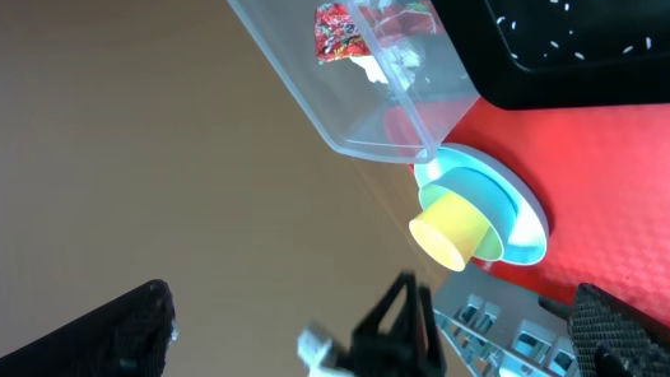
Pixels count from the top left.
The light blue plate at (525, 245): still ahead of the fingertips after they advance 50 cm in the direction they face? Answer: No
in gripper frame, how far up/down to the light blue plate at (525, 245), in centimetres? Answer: down by 22.7
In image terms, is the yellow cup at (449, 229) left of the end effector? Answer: No
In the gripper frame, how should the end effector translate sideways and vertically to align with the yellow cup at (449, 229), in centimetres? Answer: right by 7.9; down by 18.7
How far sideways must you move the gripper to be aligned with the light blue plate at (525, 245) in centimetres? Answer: right by 17.5
